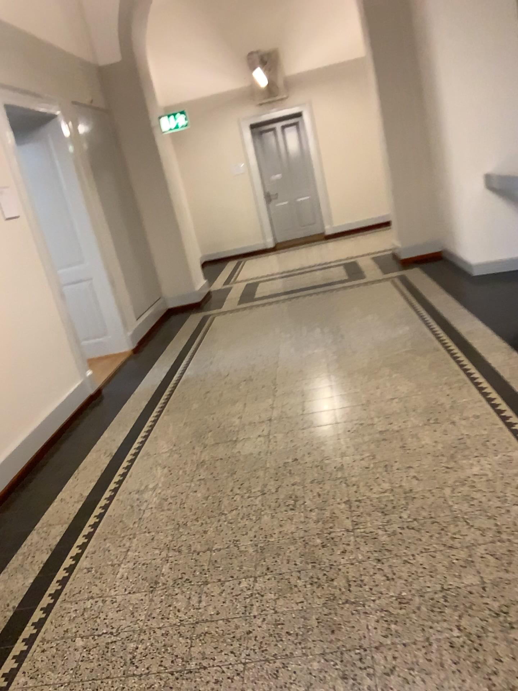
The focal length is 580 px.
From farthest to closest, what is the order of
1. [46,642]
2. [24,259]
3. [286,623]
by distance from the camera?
1. [24,259]
2. [46,642]
3. [286,623]

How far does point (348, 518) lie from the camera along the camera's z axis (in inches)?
95.4

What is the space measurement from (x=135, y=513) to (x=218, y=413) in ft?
3.64

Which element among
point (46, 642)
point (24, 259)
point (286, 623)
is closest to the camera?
point (286, 623)

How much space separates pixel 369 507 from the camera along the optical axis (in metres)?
2.46

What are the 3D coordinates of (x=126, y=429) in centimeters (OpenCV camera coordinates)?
(-91, 58, 393)

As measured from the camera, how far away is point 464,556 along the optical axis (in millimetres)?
2061

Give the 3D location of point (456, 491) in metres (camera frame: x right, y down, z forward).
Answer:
(0.83, 0.62, 2.43)

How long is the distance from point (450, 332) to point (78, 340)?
120 inches

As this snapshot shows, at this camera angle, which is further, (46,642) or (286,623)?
(46,642)

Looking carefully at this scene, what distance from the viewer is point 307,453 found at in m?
3.05

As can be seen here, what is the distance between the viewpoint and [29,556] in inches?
106

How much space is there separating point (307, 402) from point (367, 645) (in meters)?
1.98

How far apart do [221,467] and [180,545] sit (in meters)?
0.66

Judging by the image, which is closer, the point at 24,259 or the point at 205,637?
the point at 205,637

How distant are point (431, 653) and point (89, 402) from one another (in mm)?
3518

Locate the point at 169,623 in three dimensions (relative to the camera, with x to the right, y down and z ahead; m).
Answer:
(-0.32, 1.00, 2.07)

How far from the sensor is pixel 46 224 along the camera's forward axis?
4.83m

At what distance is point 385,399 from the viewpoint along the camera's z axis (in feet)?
11.4

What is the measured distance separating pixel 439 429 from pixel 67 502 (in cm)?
201

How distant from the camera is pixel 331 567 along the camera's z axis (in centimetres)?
216

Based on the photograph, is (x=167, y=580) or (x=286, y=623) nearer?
(x=286, y=623)

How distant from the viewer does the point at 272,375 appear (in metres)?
4.31
